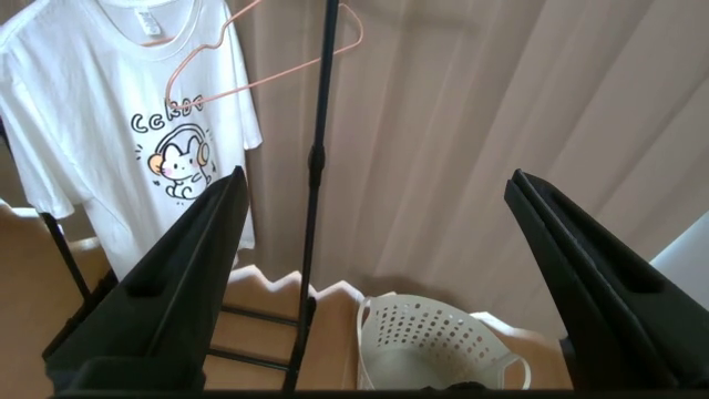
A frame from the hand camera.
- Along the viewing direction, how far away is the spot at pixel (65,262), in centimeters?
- 123.0 centimeters
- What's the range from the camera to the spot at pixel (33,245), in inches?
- 50.7 inches
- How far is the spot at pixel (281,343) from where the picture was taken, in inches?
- 46.8 inches
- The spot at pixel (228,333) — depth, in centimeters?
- 118.1 centimeters
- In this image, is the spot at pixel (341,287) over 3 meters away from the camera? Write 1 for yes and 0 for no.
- 0
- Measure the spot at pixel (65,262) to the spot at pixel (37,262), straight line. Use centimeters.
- 11.4 centimeters
